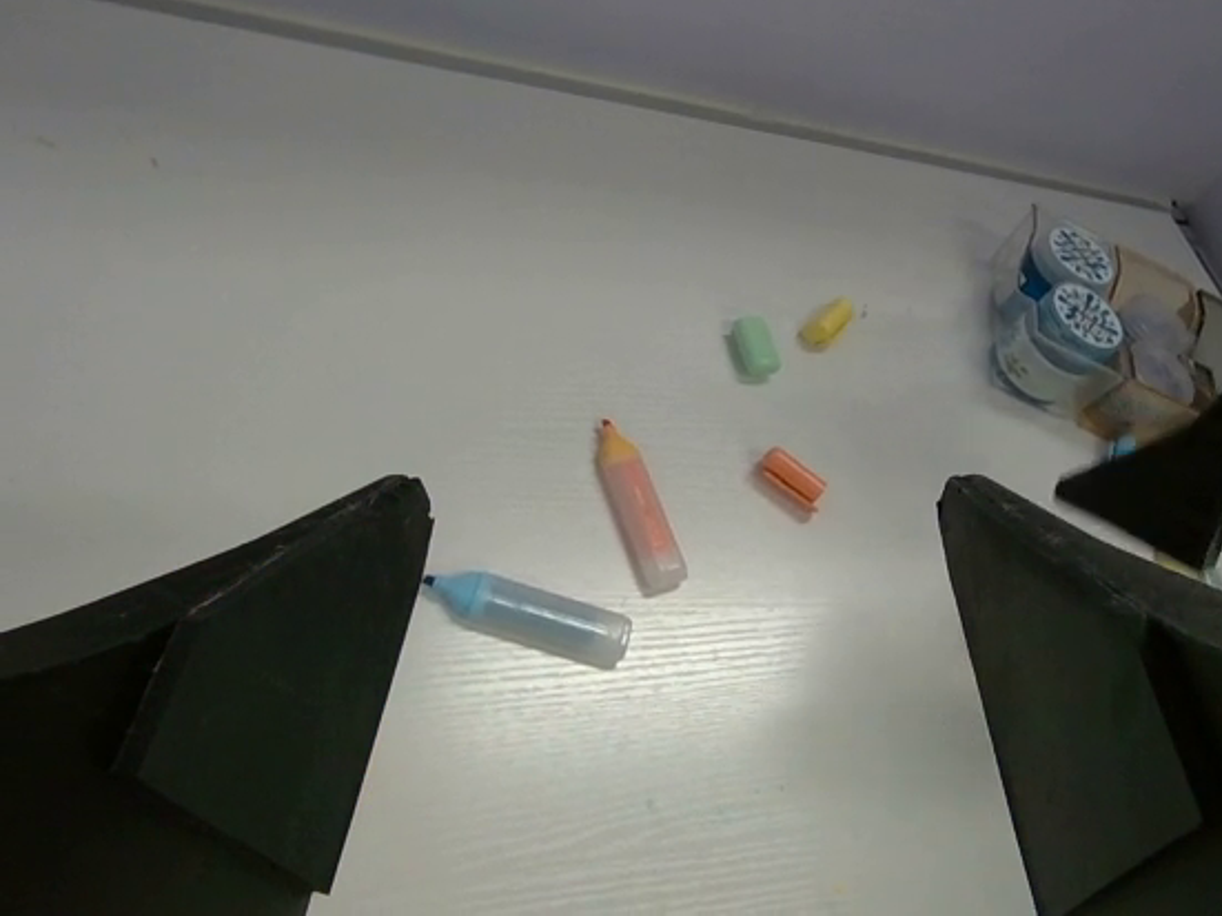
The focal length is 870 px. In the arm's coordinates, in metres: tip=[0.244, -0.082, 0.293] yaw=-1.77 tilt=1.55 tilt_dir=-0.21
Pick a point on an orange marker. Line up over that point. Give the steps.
Orange marker: pixel (628, 484)
Spot straight below the gripper: (461, 824)
Error right in the picture ~ 0.057 m
Error up in the picture ~ 0.171 m
Picture right, in the arm's axes = (cos(yaw), sin(yaw)) = (cos(-1.77), sin(-1.77)) = (-0.198, -0.980)
Picture up, in the arm's axes = (-sin(yaw), cos(yaw)) = (0.980, -0.198)
Move = error right * picture right + error up * picture up = 0.057 * (-0.198, -0.980) + 0.171 * (0.980, -0.198) = (0.156, -0.090) m
Target = tip + move = (0.244, -0.082) + (0.156, -0.090) = (0.400, -0.172) m
Distance to move = sqrt(0.156**2 + (-0.090)**2) = 0.180 m
Already lined up (within 0.02 m)? 0.180 >= 0.02, so no
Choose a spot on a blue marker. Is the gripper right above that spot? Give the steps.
Blue marker: pixel (500, 606)
Spot straight below the gripper: (461, 824)
Error right in the picture ~ 0.000 m
Error up in the picture ~ 0.092 m
Picture right, in the arm's axes = (cos(yaw), sin(yaw)) = (cos(-1.77), sin(-1.77)) = (-0.198, -0.980)
Picture up, in the arm's axes = (-sin(yaw), cos(yaw)) = (0.980, -0.198)
Move = error right * picture right + error up * picture up = 0.000 * (-0.198, -0.980) + 0.092 * (0.980, -0.198) = (0.090, -0.018) m
Target = tip + move = (0.244, -0.082) + (0.090, -0.018) = (0.334, -0.100) m
Distance to move = sqrt(0.090**2 + (-0.018)**2) = 0.092 m
Lined up (within 0.02 m)? 0.092 >= 0.02, so no
